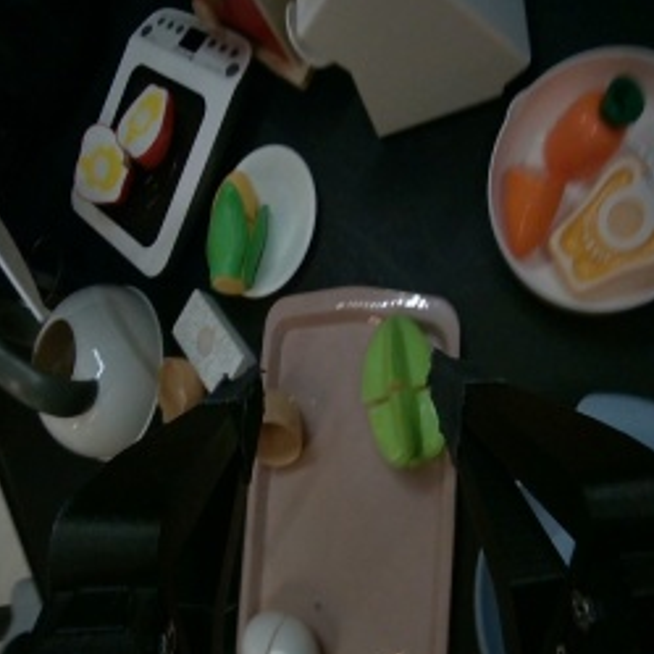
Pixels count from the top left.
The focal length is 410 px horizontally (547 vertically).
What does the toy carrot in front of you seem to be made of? The toy carrot seems to be made of plastic.
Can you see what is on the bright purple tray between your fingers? The tray is pink, not purple.
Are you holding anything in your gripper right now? No, my gripper's fingers are apart and I don't appear to be holding anything.
Where along the depth axis is the surface at x=90, y=334, counting from the camera? It's about 0.320 meters away.
How far apart are the green vegetable located at x=403, y=392 and the spot located at x=279, y=639 in real space, point to point? Close to 0.139 meters.
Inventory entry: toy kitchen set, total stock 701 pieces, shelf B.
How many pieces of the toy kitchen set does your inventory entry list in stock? The entry lists 701 pieces in stock.
